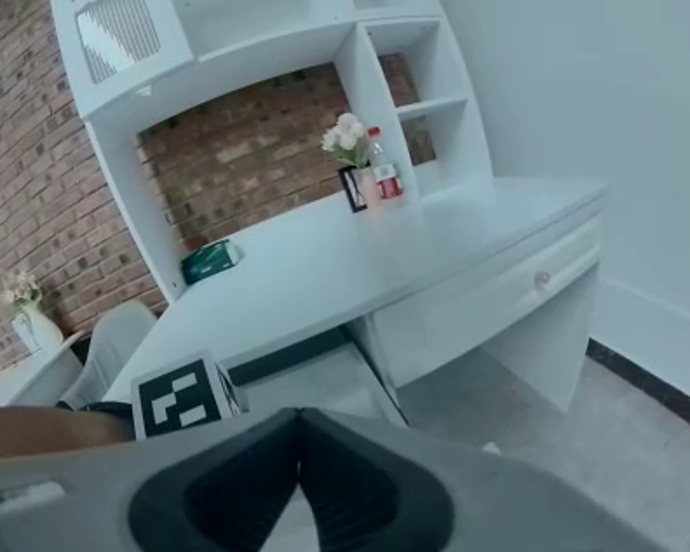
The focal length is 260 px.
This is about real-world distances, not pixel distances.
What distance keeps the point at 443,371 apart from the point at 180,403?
117.0cm

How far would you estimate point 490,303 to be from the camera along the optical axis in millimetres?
412

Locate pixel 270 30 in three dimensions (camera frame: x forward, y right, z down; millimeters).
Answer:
(652, -209, -809)

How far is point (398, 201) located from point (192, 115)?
73.8 cm

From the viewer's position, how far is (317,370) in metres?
0.447

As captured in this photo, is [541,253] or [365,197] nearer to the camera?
[541,253]

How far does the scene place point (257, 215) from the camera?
2.936ft

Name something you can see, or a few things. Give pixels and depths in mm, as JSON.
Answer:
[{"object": "white counter", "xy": [439, 239], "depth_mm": 456}]

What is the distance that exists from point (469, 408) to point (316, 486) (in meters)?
1.058

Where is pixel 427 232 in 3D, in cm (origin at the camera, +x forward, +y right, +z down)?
(51.0, 16.2, -8.4)

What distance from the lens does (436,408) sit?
0.964m

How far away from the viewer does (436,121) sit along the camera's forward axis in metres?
0.866

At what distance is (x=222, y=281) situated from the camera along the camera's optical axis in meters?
0.641

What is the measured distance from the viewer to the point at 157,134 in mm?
694

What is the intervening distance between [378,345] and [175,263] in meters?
0.653

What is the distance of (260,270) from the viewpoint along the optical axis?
61.6cm

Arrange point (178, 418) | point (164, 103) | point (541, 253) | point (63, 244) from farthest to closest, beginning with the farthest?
point (63, 244) → point (164, 103) → point (541, 253) → point (178, 418)

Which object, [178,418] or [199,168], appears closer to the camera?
[178,418]
